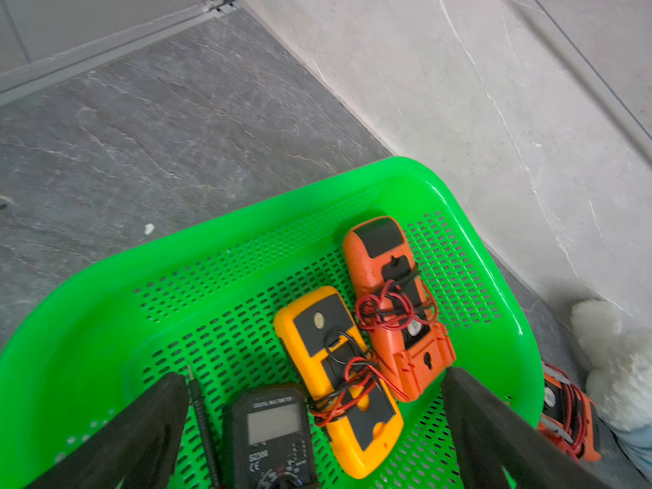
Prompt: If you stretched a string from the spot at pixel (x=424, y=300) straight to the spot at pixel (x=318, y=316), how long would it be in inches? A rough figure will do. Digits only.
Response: 5

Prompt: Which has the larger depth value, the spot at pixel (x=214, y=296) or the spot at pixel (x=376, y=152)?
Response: spot at pixel (x=376, y=152)

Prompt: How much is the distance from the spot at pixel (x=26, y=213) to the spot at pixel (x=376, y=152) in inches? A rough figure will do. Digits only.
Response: 16

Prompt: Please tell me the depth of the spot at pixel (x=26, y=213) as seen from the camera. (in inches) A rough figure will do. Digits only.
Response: 8

